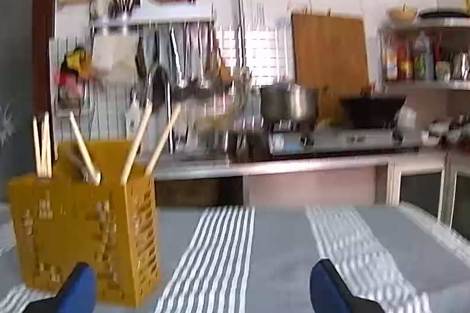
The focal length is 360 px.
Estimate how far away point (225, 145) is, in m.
1.622
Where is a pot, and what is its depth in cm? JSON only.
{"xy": [286, 101], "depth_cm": 136.7}
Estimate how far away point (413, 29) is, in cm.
160.4
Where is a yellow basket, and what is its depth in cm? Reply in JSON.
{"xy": [67, 221], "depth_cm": 34.2}
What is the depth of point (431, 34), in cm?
157.6
